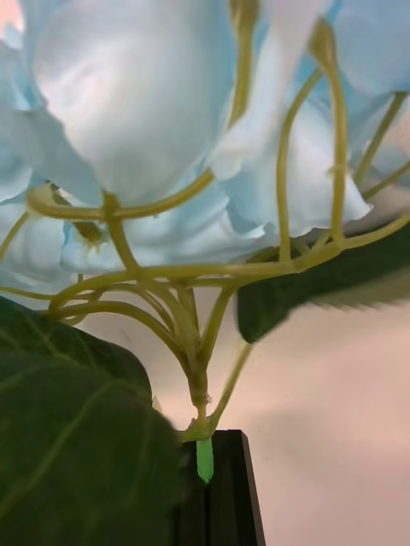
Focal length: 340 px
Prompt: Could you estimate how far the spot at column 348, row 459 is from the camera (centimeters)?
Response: around 13.2 centimeters

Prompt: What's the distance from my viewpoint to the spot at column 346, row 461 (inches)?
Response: around 5.2 inches

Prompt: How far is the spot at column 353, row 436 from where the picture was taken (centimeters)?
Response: around 13.0 centimeters

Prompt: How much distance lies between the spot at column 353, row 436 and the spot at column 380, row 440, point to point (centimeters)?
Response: around 1.0 centimeters

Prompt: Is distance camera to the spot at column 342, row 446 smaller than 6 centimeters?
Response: no

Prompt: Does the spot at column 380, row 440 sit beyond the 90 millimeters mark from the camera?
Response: yes

